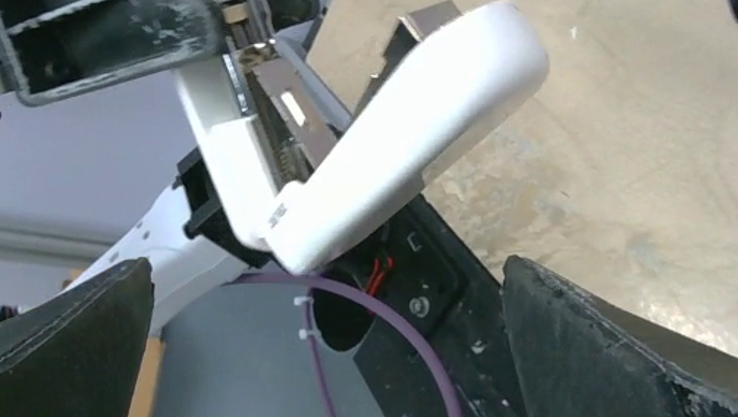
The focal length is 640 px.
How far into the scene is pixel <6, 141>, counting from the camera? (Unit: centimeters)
Around 61.6cm.

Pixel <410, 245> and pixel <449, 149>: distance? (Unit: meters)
Close to 0.319m.

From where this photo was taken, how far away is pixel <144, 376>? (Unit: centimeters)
It's about 69.0cm away.

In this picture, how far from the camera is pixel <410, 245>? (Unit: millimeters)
Roughly 439mm.

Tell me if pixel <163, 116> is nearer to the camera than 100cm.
yep

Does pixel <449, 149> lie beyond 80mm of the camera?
yep

